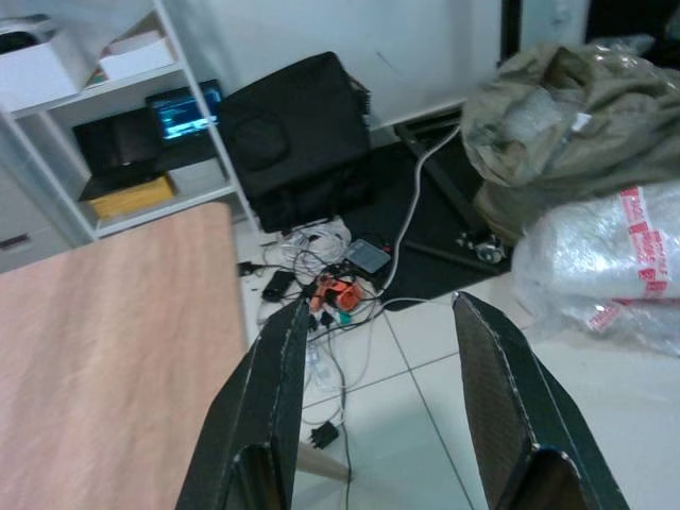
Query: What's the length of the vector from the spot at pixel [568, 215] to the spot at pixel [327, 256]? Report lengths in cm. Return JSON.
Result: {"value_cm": 68.5}
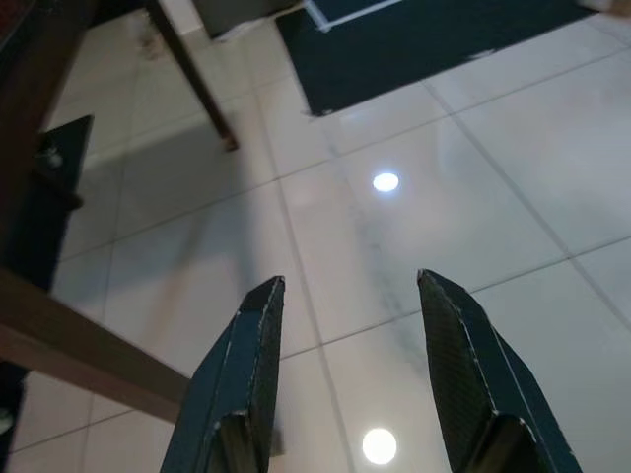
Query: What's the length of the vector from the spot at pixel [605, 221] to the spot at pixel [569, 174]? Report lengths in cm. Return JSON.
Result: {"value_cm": 13.6}
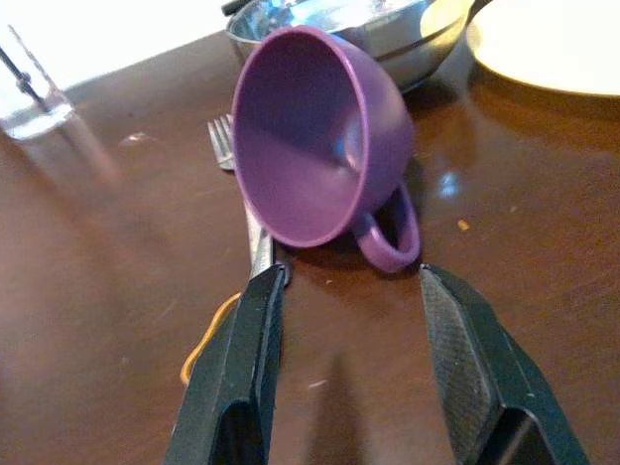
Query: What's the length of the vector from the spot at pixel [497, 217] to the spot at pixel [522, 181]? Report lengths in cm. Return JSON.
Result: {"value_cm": 3.0}
